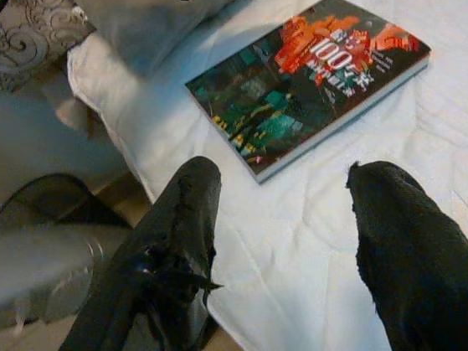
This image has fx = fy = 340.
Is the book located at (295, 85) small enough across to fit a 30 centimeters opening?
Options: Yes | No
Yes
